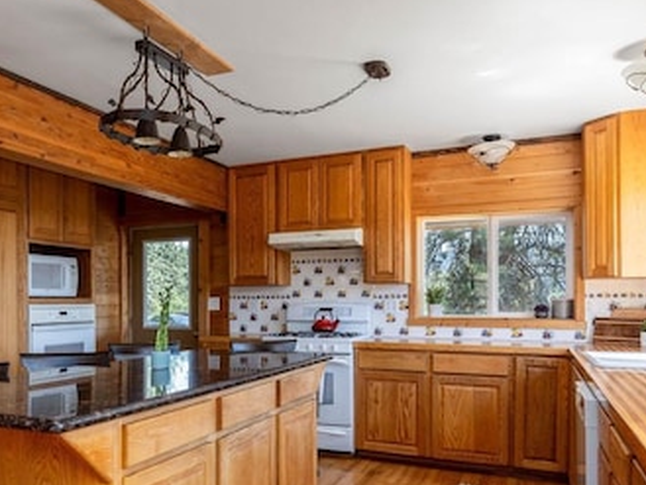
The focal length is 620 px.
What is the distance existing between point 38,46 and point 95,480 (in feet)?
6.41

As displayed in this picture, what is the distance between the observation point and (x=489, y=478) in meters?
4.15

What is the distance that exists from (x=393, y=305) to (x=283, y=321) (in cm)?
95

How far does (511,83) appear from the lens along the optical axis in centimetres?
348

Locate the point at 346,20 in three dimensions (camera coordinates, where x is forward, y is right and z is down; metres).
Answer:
(2.63, 0.08, -0.89)

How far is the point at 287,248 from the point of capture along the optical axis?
518 cm

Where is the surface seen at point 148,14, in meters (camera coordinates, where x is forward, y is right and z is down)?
(2.40, -0.68, -0.87)

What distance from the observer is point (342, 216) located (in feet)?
15.9

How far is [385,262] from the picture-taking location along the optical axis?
4732mm

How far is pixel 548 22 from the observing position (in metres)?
2.77

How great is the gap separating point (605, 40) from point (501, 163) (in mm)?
1795

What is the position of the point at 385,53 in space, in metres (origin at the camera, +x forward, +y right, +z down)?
(2.99, 0.27, -0.85)

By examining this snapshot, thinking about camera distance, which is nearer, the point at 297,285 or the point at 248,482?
the point at 248,482

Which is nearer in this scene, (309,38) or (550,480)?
(309,38)

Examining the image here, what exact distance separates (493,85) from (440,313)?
2.01 meters

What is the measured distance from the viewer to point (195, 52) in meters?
2.76

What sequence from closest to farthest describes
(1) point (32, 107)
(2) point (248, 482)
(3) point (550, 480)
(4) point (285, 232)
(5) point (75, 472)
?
(5) point (75, 472) < (2) point (248, 482) < (1) point (32, 107) < (3) point (550, 480) < (4) point (285, 232)

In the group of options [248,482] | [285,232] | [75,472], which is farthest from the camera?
[285,232]

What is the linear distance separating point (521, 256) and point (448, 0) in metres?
2.74

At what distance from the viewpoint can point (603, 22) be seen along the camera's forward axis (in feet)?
9.16

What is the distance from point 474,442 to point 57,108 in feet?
11.0

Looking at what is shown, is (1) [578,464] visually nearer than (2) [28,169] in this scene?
Yes

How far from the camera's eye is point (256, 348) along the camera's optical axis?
12.2ft
